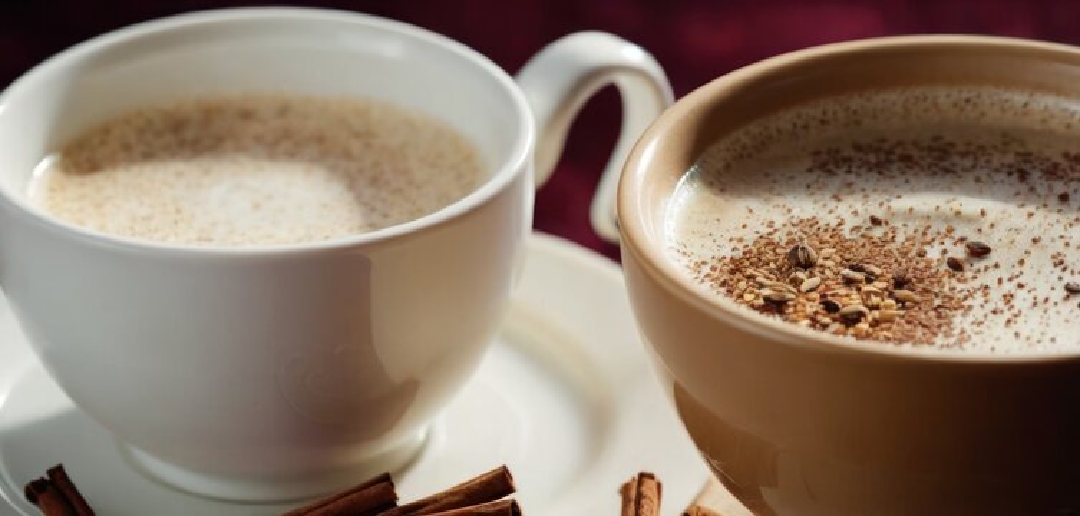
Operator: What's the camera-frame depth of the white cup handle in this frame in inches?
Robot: The white cup handle appears at a camera distance of 15.9 inches.
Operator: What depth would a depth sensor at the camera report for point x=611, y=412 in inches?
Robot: From the lens, point x=611, y=412 is about 15.8 inches away.
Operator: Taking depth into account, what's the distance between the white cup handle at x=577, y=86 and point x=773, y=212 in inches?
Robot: The vector from the white cup handle at x=577, y=86 to point x=773, y=212 has a length of 3.0 inches.
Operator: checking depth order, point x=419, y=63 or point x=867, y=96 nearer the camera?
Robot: Looking at point x=419, y=63 and point x=867, y=96, what sits nearer the lens is point x=867, y=96.
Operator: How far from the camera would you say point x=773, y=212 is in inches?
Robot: Seen from the camera, point x=773, y=212 lies at a depth of 13.3 inches.
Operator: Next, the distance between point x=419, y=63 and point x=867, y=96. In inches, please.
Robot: Point x=419, y=63 and point x=867, y=96 sit about 3.9 inches from each other.
